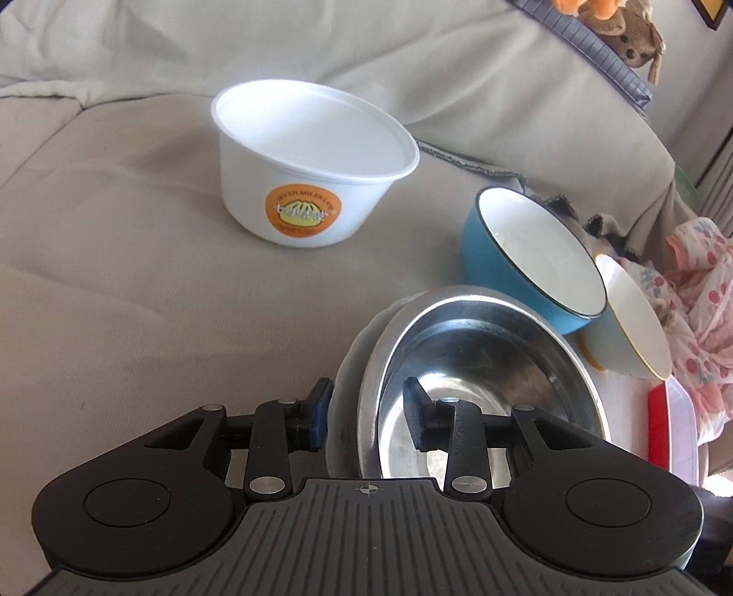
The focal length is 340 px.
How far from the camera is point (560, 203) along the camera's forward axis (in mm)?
495

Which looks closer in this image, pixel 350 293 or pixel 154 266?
pixel 154 266

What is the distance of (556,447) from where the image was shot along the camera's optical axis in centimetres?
7.5

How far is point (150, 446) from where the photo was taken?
0.066 meters

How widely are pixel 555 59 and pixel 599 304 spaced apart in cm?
40.5

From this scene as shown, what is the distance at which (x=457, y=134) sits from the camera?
443 millimetres

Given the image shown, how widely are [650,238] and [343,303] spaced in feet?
2.310

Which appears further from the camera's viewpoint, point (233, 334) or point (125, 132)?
point (125, 132)

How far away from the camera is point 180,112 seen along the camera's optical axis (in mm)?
287

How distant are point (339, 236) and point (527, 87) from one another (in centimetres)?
40.9

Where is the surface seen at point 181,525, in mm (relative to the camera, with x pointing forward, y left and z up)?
(45, 34, -40)

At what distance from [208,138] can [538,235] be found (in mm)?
317

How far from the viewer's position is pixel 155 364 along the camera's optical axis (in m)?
0.151

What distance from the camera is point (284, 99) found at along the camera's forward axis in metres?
0.225

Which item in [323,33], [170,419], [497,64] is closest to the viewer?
[170,419]

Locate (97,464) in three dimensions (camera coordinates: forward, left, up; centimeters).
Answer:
(5.3, 6.2, -3.7)

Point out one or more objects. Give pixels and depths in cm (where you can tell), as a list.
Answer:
- steel bowl (481, 366): 19.0 cm
- yellow-rimmed white bowl (627, 326)
- blue bowl (527, 256): 28.0 cm
- white plastic tub (311, 170): 16.2 cm
- red-edged container (673, 430)
- beige cover (115, 256): 17.2 cm

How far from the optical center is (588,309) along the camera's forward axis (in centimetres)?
23.2
